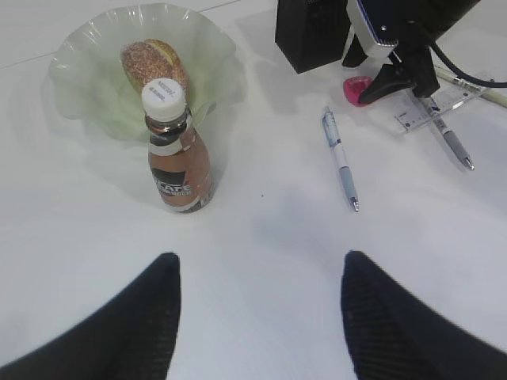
The left/right gap between the gripper fingers and the blue pen at pixel (328,118) measures 9 cm to the right.
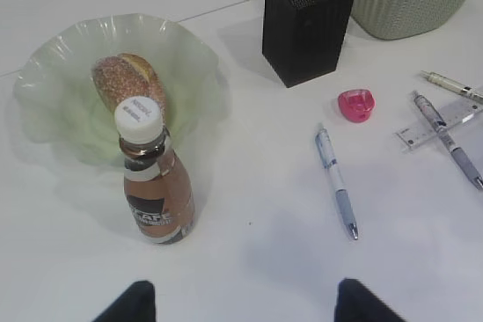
The left/right gap between the gripper fingers and the bottle at pixel (157,185) measures 7 cm to the left.
